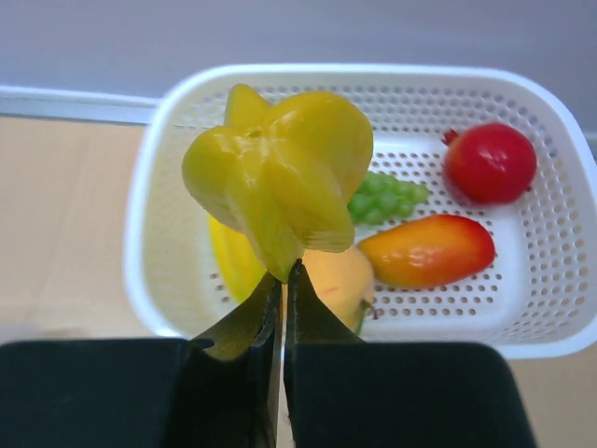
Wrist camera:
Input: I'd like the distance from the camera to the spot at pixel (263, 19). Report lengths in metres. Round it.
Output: Close to 0.30m.
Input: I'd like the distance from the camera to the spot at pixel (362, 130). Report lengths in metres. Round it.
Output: Close to 0.13m.
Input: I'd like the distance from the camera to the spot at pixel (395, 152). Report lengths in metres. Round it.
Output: Close to 0.38m.
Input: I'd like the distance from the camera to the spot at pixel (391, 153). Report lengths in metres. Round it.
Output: Close to 0.38m.
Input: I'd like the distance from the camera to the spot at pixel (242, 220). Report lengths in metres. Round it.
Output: Close to 0.10m.
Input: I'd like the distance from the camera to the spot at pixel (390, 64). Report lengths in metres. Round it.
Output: Close to 0.33m.
